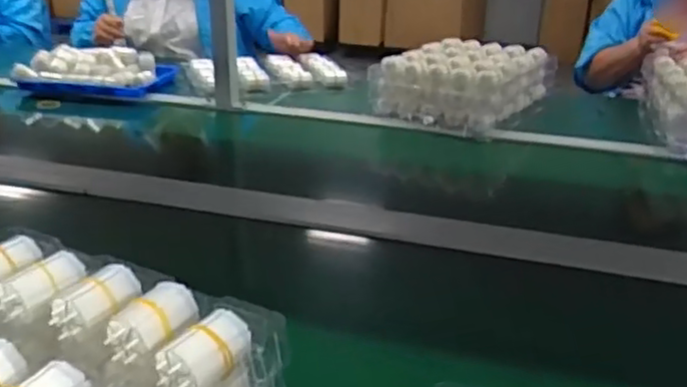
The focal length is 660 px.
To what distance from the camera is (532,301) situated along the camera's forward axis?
1122mm

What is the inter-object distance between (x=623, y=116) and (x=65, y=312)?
1.436 m

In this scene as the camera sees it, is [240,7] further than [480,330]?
Yes

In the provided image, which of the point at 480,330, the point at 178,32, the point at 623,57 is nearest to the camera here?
the point at 480,330

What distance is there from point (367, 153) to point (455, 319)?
0.373m

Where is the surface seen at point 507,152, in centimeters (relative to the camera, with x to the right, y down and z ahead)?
(32.0, -7.9, 129.6)

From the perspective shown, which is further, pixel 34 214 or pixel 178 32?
pixel 178 32

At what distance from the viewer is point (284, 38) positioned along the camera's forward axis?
1.580m

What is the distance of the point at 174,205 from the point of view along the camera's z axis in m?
1.200

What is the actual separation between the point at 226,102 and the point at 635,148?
786mm

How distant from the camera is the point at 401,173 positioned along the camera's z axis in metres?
1.326

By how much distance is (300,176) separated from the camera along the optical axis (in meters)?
1.392

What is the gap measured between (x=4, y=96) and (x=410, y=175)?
1435 millimetres

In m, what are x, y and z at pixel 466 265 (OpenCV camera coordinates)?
(0.233, 0.136, 1.260)

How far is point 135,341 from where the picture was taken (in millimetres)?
427

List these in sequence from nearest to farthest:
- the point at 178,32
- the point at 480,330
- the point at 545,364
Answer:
the point at 545,364
the point at 480,330
the point at 178,32

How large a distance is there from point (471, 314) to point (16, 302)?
0.956 metres

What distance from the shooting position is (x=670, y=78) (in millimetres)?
1226

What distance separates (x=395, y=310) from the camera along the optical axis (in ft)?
4.719

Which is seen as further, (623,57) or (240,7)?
(240,7)

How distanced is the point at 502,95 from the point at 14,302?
932mm

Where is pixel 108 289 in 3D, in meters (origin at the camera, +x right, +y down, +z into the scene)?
(-0.167, 0.068, 0.470)

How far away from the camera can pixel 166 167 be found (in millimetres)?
1941
